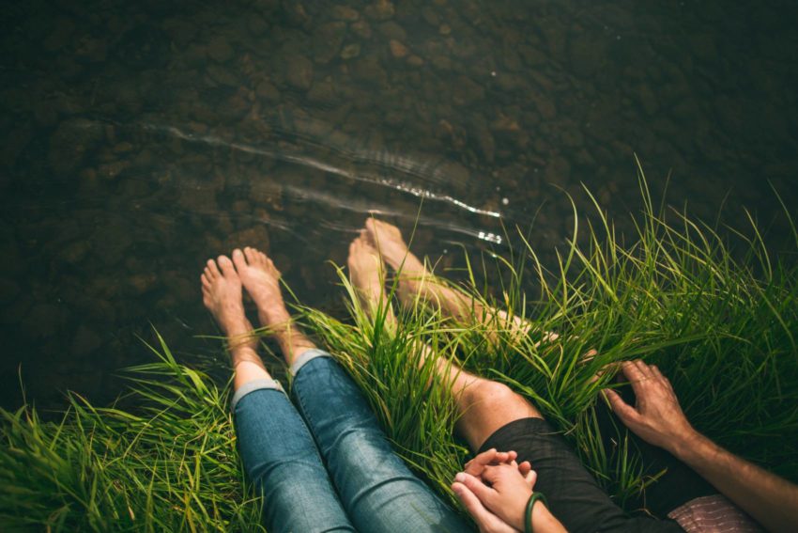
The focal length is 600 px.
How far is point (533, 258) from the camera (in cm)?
186.4
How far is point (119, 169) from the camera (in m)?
1.740
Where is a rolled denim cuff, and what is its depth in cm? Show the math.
Location: (253, 388)
Edge pixels: (230, 400), (279, 382)
Apparent size = √((279 − 230)² + (400 − 382)²) = 52 px
Actual size ≈ 12.5 cm
Distance from the camera = focal length × actual size ÷ apparent size = 600 × 12.5 ÷ 52 = 144.2 cm
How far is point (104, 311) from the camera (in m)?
1.660
